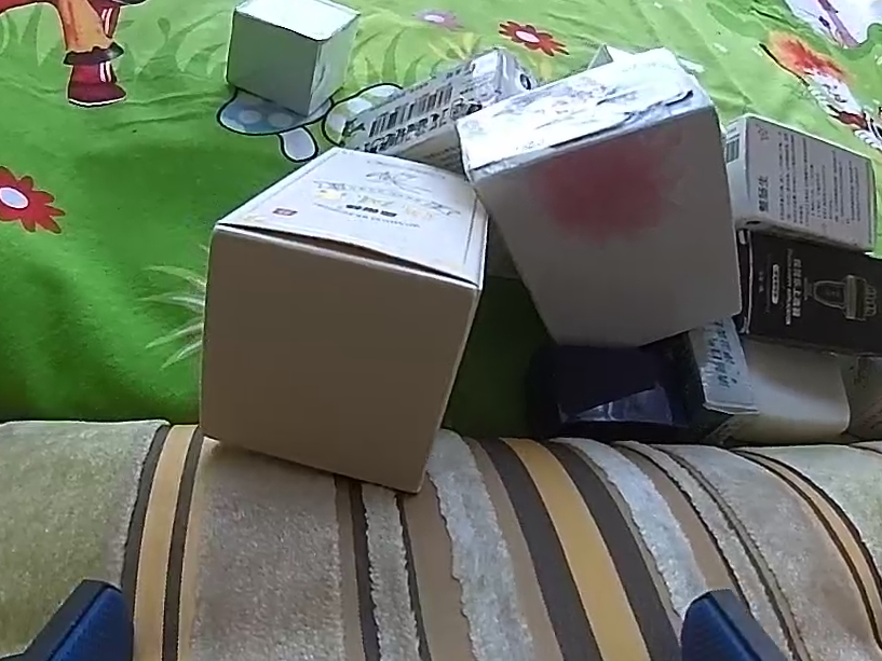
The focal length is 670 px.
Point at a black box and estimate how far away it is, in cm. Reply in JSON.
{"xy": [822, 297], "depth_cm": 21.1}
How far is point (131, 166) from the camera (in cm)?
22.5
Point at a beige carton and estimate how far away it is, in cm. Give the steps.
Pixel: (341, 281)
Opposite edges: (208, 274), (464, 341)
Apparent size = √((464 - 208)² + (341 - 274)²) = 265 px
Physical size ≈ 5.0 cm
Depth = focal length × physical size / apparent size = 670 × 5.0 / 265 = 12.6 cm
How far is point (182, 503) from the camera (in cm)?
13.3
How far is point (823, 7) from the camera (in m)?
0.537
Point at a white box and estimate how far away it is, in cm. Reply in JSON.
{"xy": [294, 38], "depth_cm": 23.2}
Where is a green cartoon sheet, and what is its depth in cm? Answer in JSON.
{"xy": [17, 140], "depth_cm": 21.0}
